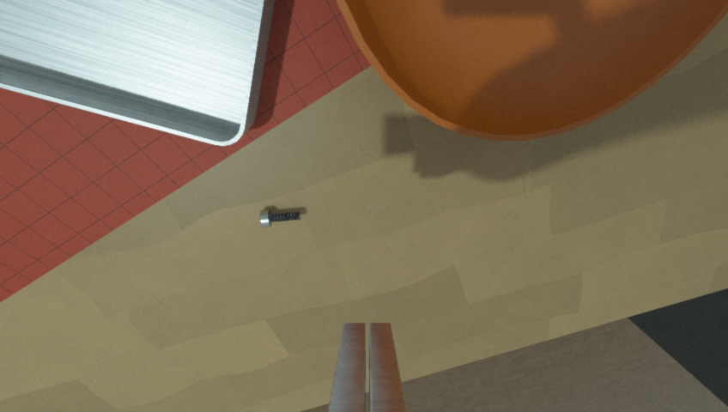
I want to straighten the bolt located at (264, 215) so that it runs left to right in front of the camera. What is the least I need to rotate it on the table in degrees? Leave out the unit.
2
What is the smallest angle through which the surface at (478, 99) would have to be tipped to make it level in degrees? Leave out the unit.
47
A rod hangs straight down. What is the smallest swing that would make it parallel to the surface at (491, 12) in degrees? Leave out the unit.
90
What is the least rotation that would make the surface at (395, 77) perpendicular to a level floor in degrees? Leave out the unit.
21
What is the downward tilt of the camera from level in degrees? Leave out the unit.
61
